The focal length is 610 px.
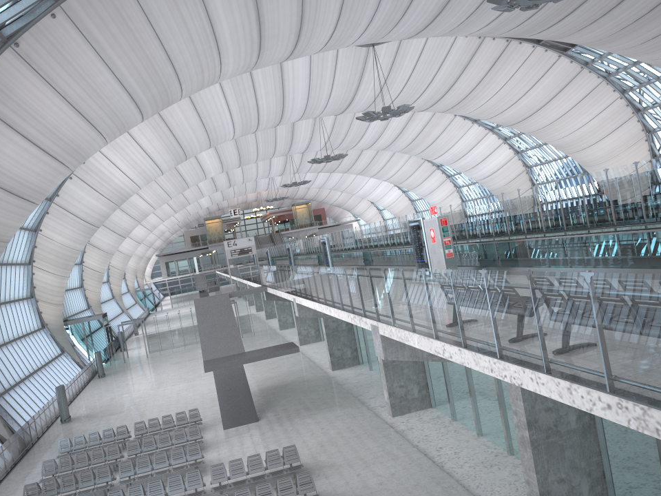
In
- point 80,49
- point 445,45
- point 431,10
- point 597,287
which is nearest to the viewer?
point 597,287

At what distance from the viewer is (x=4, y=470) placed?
78.4ft

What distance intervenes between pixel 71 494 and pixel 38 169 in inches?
525

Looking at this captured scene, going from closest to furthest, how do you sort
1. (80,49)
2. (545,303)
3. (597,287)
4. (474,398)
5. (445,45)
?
(597,287) → (545,303) → (474,398) → (80,49) → (445,45)

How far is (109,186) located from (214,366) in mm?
24008

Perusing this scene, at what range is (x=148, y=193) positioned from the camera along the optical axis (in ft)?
196

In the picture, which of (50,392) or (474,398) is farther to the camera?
(50,392)

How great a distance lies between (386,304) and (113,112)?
19.5 m

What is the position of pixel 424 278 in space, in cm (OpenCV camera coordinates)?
(138, 45, 898)

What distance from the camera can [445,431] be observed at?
19883mm

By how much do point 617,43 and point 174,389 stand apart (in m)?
32.7

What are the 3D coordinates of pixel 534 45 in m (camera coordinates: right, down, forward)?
(14.86, -14.75, 44.23)

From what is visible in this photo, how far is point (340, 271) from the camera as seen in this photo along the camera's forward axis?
14.1 metres

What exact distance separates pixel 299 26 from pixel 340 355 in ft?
54.1

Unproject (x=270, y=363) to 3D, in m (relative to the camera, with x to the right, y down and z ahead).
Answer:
(-3.63, 6.96, 36.92)

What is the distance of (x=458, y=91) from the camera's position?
48390 millimetres

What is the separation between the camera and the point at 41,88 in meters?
22.6

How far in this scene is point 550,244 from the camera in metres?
14.0

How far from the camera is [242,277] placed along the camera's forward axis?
44.5m

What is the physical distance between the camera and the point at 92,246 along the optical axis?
59067 millimetres

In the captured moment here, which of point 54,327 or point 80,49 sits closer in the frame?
point 80,49

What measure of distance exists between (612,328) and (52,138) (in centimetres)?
2440

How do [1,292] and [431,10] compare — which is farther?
[1,292]
